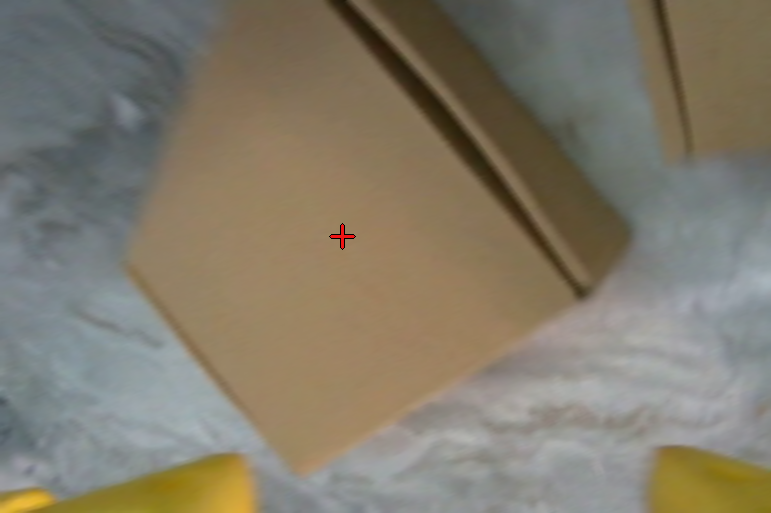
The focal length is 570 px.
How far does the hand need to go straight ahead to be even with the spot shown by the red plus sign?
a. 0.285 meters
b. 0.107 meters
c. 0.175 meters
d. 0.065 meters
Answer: b. 0.107 meters
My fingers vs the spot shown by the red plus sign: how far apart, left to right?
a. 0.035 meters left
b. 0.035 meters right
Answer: a. 0.035 meters left
